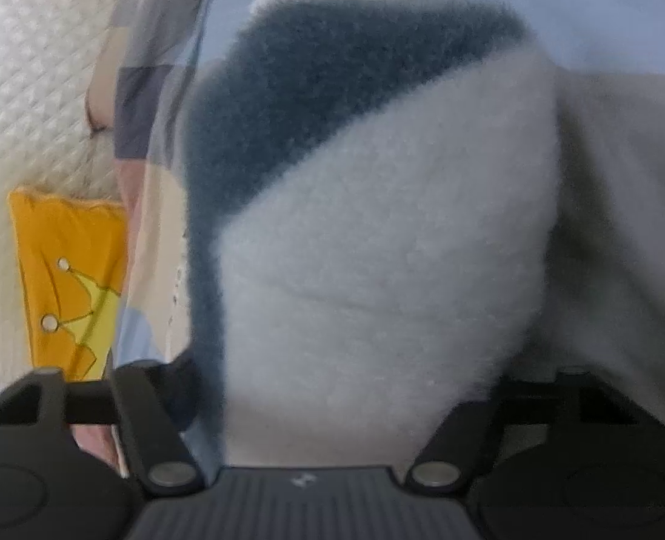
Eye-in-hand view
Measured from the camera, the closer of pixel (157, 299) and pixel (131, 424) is pixel (131, 424).
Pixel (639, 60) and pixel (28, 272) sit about 1121 millimeters from each other.
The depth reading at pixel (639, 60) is 99 millimeters.
